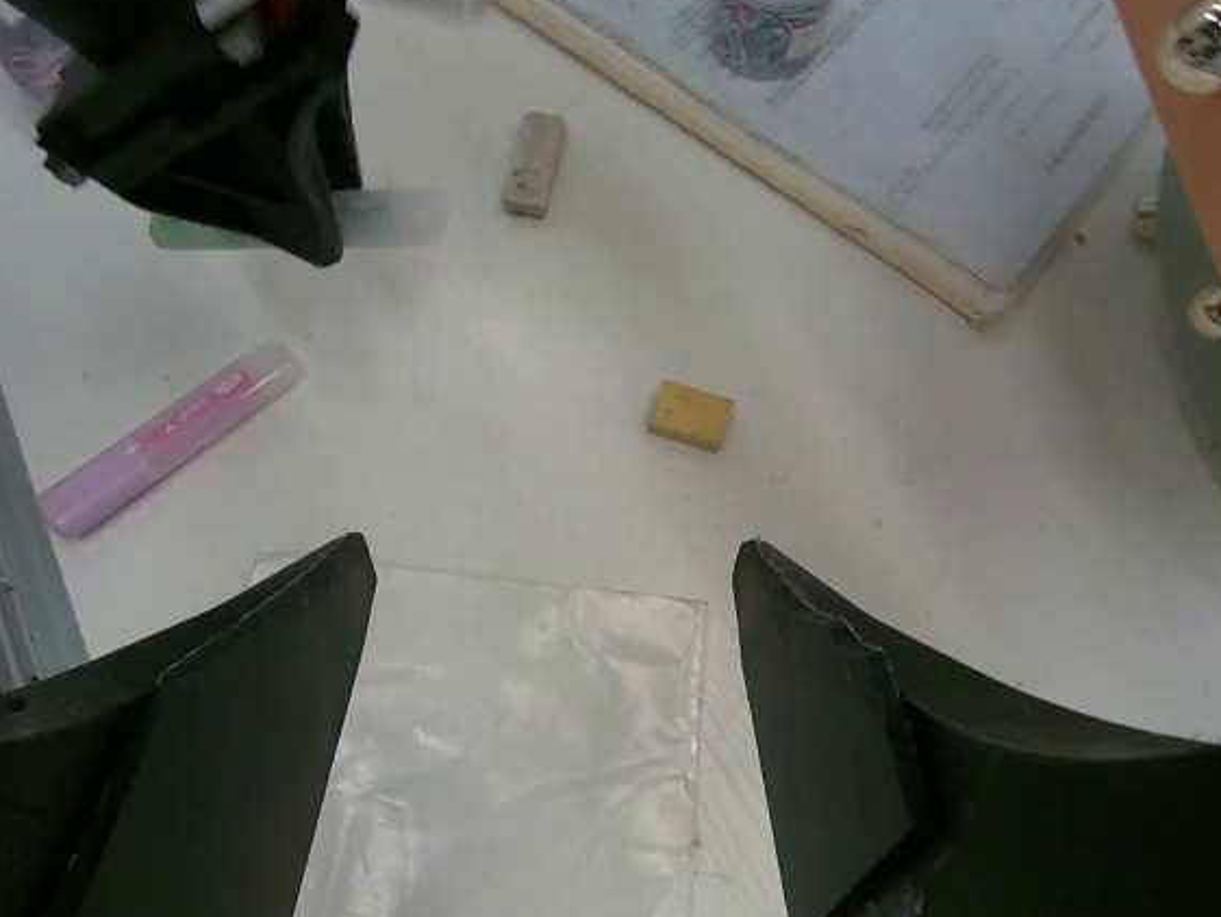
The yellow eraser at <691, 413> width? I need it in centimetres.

3.3 centimetres

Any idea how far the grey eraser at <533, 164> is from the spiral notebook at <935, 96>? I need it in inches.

8.2 inches

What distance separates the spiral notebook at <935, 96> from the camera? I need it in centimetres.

42.8 centimetres

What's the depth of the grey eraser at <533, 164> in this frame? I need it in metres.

0.408 metres

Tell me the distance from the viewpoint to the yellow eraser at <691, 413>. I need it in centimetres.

36.3 centimetres

